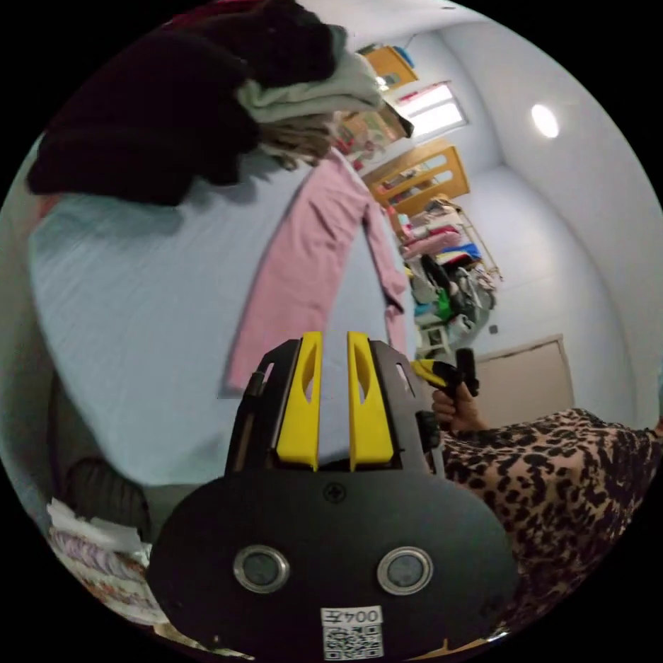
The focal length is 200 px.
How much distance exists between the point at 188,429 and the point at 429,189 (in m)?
3.614

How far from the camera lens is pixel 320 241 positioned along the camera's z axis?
0.412 meters

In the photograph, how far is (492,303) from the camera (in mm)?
1663

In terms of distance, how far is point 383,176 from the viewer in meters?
2.437

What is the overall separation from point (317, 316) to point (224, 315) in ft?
0.543

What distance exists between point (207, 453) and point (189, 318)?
144mm

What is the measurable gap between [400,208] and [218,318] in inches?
134.72

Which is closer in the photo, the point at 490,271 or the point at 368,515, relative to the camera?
the point at 368,515

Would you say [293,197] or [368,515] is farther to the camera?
[293,197]

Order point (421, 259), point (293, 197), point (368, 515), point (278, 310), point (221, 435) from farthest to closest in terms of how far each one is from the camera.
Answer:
point (421, 259)
point (293, 197)
point (278, 310)
point (221, 435)
point (368, 515)

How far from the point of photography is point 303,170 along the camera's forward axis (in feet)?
1.510

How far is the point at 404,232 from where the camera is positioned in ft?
7.238

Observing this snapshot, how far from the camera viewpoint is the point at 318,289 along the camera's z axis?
0.371 meters

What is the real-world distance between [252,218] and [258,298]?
14.8 centimetres

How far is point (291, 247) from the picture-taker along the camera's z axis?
33.7 cm

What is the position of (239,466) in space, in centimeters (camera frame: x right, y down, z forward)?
(-3.2, 4.6, 5.5)

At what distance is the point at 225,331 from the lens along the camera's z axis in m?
0.216

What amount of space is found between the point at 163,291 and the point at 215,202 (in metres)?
0.165

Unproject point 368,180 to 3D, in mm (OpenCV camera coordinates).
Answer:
(565, -2357, 2595)

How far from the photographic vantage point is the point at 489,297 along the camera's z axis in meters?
1.633

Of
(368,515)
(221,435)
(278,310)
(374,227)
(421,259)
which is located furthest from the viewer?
(421,259)

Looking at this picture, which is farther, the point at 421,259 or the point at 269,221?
the point at 421,259

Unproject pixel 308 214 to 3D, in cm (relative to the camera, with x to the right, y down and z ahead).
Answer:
(-5.2, -25.9, 40.1)
